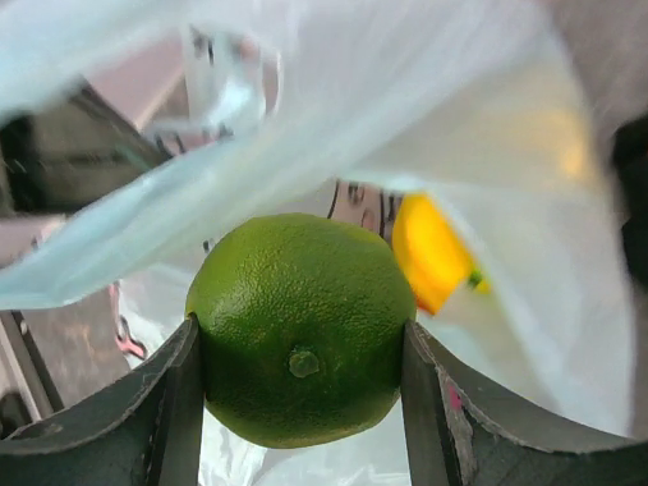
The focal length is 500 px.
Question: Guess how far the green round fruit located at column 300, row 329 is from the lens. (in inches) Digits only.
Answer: 5.0

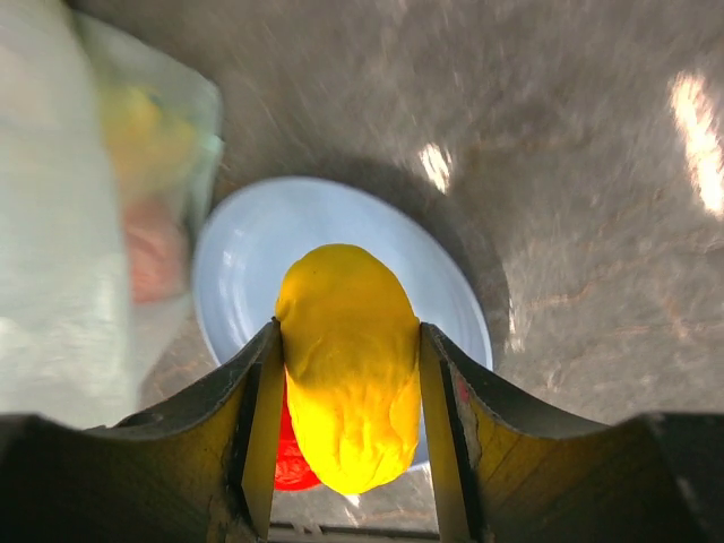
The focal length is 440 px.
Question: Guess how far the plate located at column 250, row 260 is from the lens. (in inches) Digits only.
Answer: 11.3

